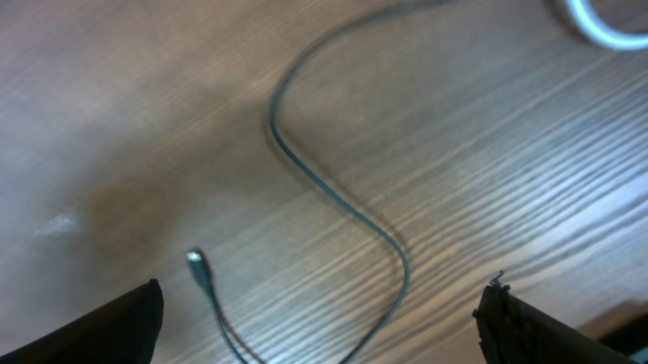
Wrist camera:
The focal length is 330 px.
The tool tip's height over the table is 6.9 in.
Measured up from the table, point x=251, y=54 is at 0.0 in.
